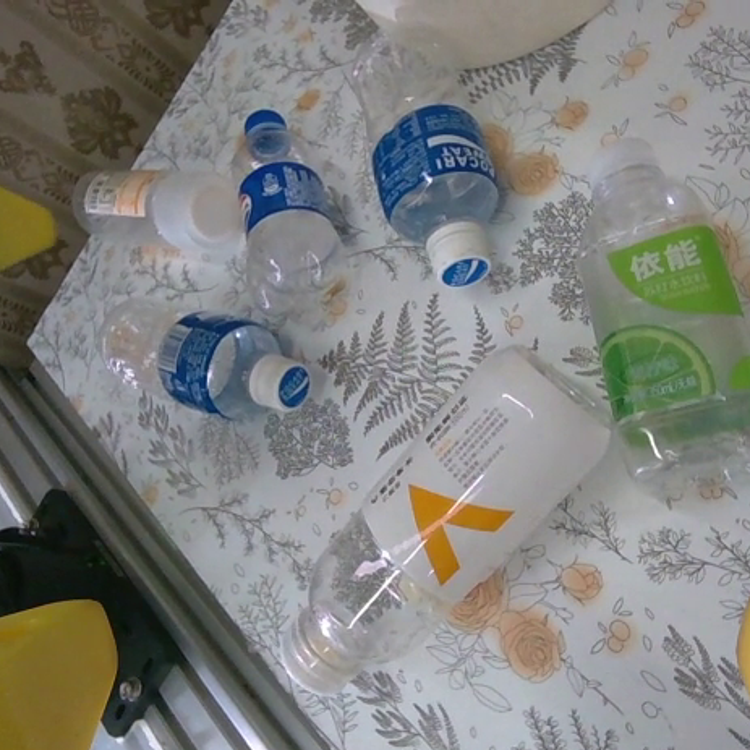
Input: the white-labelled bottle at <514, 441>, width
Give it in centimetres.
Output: 6 cm
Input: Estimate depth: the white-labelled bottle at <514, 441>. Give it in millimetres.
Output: 254 mm
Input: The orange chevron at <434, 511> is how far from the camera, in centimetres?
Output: 26 cm
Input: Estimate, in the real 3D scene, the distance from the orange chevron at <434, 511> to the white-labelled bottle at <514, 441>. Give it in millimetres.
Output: 44 mm
